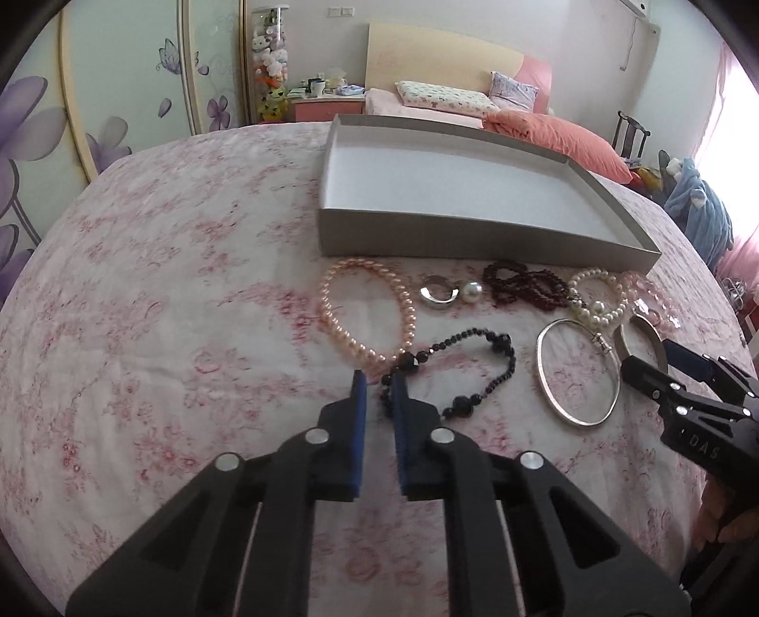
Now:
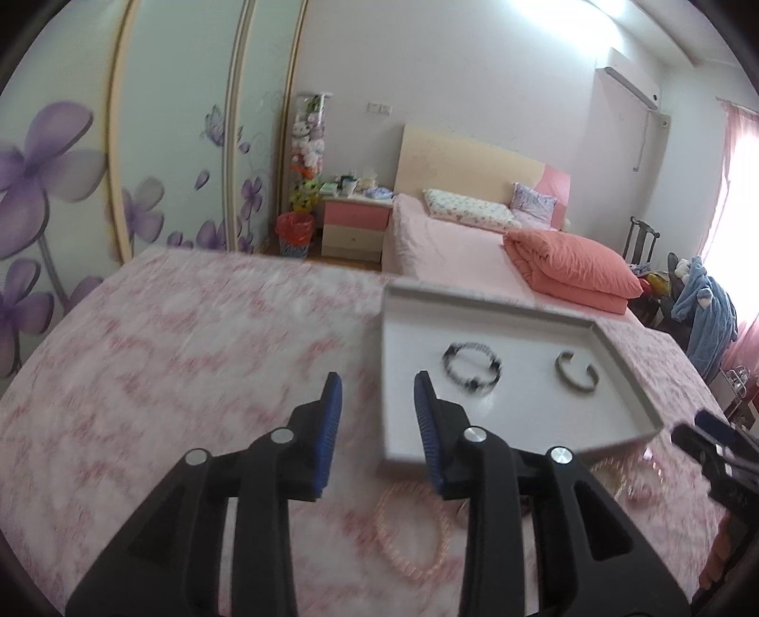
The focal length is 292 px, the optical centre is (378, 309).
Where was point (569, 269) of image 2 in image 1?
[551, 146]
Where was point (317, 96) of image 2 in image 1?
[273, 10]
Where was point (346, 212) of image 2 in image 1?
[317, 111]
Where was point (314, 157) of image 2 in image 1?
[278, 66]
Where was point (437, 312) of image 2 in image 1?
[394, 135]
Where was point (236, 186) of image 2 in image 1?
[201, 107]
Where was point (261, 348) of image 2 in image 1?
[215, 183]
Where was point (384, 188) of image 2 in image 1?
[354, 85]
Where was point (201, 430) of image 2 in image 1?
[152, 255]
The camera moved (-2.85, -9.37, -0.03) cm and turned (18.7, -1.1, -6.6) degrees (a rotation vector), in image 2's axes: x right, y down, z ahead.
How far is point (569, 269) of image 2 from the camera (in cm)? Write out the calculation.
Same point in image 1: (551, 146)
Lens distortion: too large to triangulate
Depth by eye: about 106.7 cm
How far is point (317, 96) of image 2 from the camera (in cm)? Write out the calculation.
Same point in image 1: (273, 10)
Lens distortion: too large to triangulate
Depth by eye: about 155.9 cm
